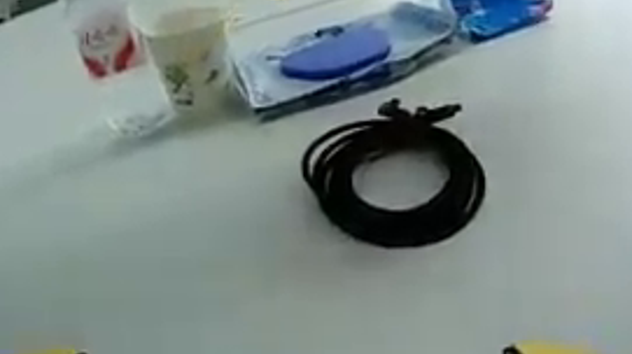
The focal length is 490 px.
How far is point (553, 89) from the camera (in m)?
0.36
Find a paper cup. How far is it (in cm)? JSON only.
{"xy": [183, 40], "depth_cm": 37.4}
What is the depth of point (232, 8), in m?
0.67
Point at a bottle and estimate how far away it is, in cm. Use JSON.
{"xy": [96, 3], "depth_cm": 35.1}
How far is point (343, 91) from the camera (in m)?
0.41
